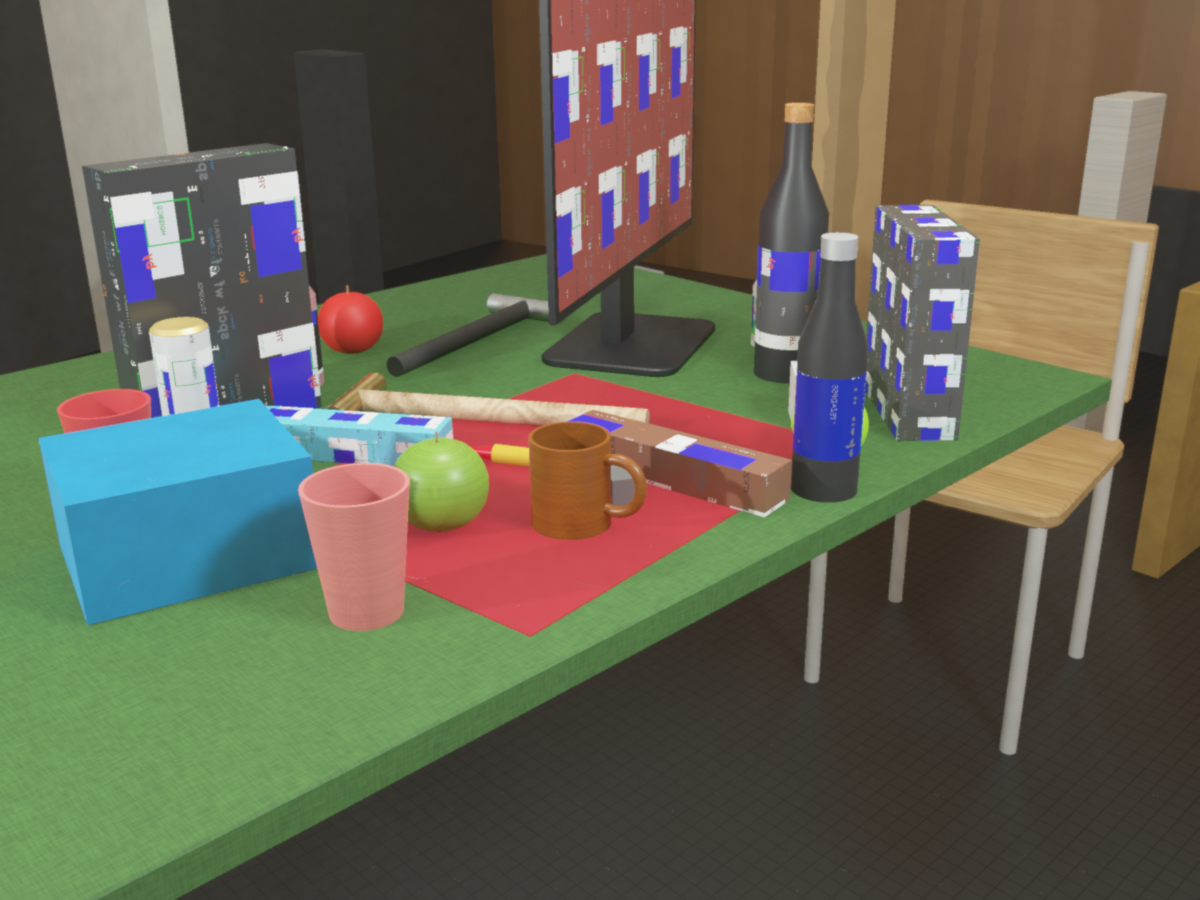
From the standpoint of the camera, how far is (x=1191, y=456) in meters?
2.605

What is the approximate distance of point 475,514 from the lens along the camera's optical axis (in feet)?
3.331

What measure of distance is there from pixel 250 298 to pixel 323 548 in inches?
18.13

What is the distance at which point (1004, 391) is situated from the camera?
4.393 feet

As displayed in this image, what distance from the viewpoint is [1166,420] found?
255.6 centimetres

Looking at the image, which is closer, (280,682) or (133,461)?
(280,682)

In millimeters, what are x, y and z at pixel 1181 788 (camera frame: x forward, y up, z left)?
(2006, -560, -961)

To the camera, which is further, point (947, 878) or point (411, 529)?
point (947, 878)

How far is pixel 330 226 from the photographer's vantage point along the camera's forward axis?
102.59 inches

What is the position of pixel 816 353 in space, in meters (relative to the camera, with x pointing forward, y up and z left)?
(1.029, 0.082, -0.184)

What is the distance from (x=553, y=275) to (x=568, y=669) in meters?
0.501

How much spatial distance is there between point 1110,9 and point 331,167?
2820 millimetres

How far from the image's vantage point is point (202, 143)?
14.731ft

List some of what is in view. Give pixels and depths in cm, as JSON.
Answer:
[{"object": "box", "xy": [178, 507], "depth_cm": 89.4}]

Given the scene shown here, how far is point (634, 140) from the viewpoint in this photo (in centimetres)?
141.4

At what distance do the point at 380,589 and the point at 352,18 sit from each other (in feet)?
14.868

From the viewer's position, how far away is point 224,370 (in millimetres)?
1226

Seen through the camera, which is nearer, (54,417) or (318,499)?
(318,499)
